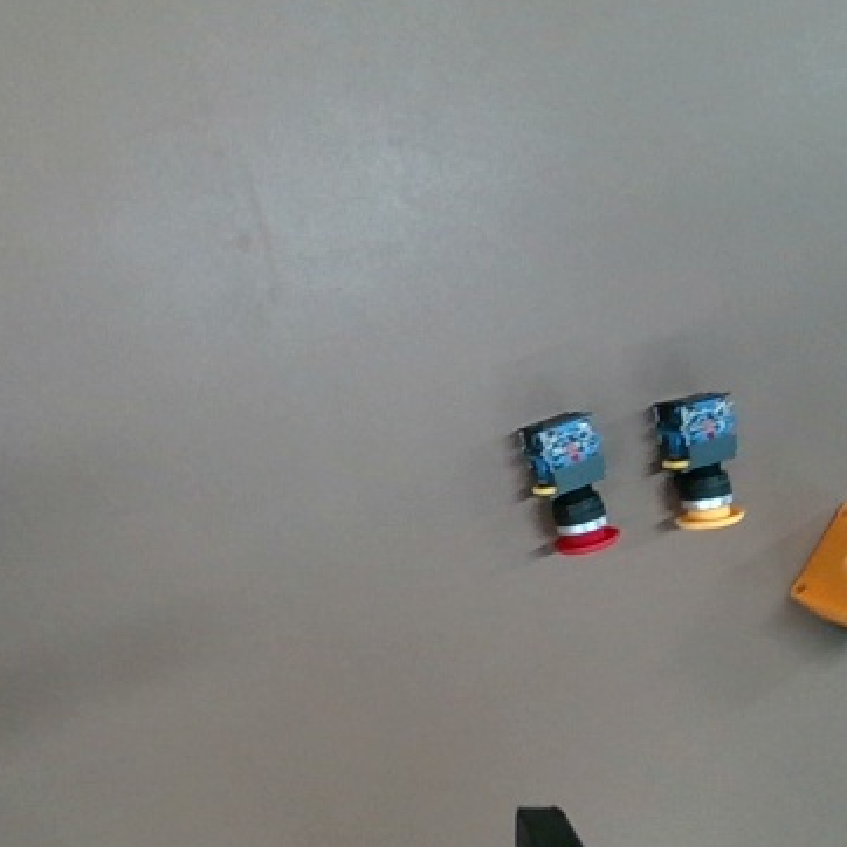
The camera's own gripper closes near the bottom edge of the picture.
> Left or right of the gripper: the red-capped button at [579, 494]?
right
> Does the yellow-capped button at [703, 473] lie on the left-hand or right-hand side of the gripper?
right
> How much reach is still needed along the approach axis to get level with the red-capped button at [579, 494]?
about 35.3 centimeters
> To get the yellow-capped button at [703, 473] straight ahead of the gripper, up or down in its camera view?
up
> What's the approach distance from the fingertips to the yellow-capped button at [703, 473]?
about 37.2 centimeters
